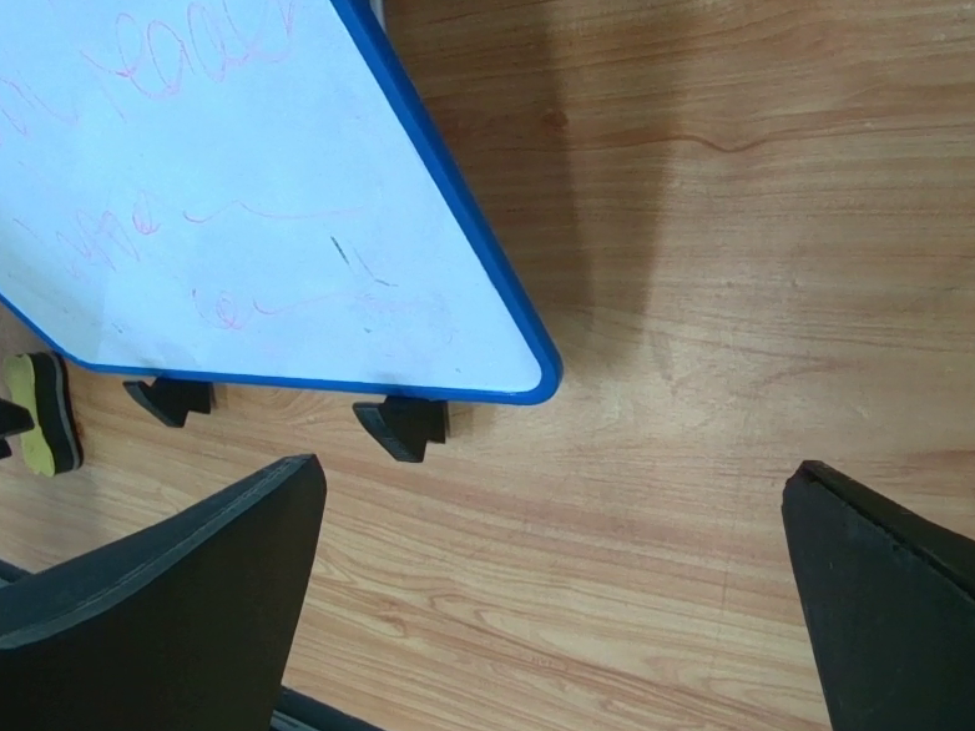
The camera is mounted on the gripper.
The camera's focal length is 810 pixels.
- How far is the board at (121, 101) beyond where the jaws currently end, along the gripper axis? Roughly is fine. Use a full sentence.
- The fingertips would draw level with the board at (121, 101) after a forward move of 12 cm.
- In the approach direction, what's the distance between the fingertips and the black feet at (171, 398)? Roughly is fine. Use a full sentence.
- Looking down the gripper's axis, the fingertips are behind the black feet at (171, 398) by 15 cm.
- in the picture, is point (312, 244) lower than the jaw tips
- No.
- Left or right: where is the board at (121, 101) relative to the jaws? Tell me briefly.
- The board at (121, 101) is positioned to the gripper's left.
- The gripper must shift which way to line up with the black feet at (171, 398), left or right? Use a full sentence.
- With the gripper as reference, the black feet at (171, 398) sits to the left.
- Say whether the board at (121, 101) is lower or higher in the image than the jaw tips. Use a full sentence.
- The board at (121, 101) is higher in the image.
